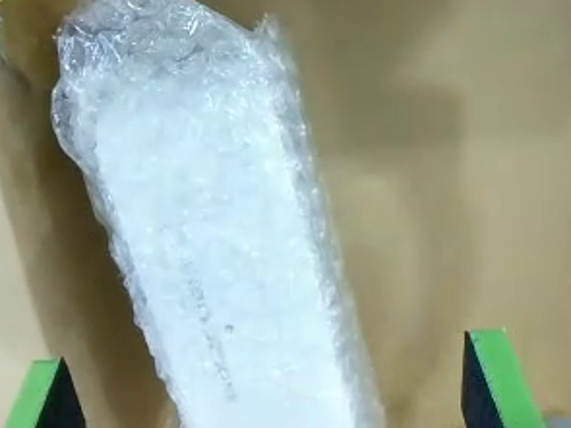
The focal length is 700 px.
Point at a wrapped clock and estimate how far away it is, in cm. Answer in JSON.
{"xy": [211, 270], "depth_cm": 17.7}
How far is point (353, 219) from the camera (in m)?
0.257
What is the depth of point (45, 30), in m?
0.188
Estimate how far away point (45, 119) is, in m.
0.188
